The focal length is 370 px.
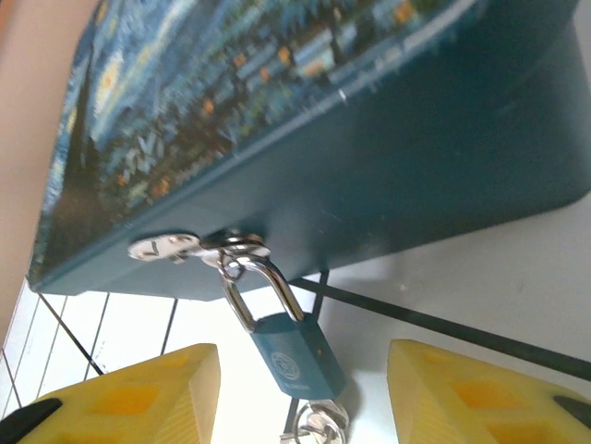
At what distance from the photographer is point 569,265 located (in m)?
0.084

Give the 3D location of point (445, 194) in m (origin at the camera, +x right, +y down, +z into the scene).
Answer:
(0.031, -0.006, 0.076)

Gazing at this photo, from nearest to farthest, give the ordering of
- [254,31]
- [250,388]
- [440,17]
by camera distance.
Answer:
1. [440,17]
2. [254,31]
3. [250,388]

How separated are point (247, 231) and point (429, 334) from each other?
0.059 m

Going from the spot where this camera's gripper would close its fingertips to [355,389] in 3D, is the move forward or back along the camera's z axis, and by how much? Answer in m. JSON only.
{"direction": "forward", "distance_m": 0.021}

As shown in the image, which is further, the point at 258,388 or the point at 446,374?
the point at 258,388

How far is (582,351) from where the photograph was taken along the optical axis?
0.260 ft

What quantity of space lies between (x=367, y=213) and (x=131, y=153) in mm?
59

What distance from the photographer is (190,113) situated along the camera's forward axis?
71mm

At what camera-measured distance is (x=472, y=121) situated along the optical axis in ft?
0.173

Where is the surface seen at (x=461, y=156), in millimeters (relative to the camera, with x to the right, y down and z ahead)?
(28, -12, 62)

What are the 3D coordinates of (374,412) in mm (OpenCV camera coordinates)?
(24, 56, 109)

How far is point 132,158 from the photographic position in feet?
0.289

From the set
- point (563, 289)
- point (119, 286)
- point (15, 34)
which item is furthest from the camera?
point (15, 34)

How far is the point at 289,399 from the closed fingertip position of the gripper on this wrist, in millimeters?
48

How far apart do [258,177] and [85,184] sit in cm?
7.5

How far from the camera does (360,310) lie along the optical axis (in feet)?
0.393

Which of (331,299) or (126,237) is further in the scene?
(331,299)

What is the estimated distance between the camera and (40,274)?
0.122 meters

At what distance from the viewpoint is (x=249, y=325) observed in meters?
0.110

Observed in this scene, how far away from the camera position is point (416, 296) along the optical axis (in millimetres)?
108

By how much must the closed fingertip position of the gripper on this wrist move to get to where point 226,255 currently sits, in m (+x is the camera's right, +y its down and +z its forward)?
(-0.020, -0.027, 0.001)

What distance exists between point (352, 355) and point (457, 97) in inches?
3.63

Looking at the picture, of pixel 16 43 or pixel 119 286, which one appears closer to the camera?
pixel 119 286

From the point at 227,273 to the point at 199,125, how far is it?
4.5 cm

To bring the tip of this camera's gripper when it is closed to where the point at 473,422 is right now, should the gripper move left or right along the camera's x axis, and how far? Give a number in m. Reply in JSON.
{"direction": "right", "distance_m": 0.026}
